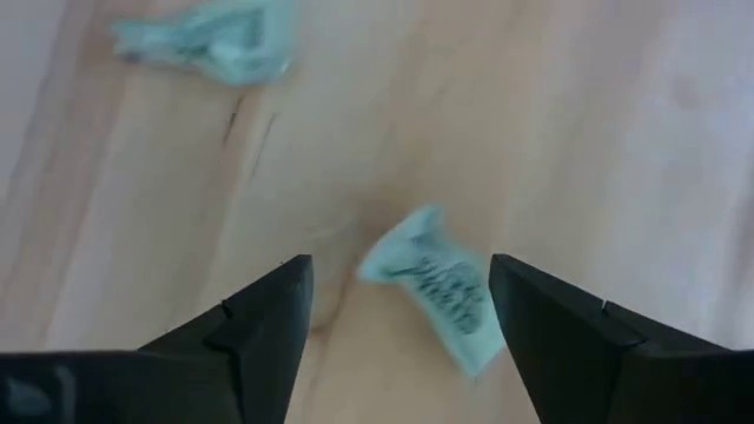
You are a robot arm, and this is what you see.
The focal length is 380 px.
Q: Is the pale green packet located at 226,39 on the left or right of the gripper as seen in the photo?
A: Left.
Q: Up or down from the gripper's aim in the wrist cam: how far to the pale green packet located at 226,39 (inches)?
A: Up: 2.5 in.
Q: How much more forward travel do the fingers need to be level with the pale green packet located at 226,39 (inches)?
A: 1.5 in.
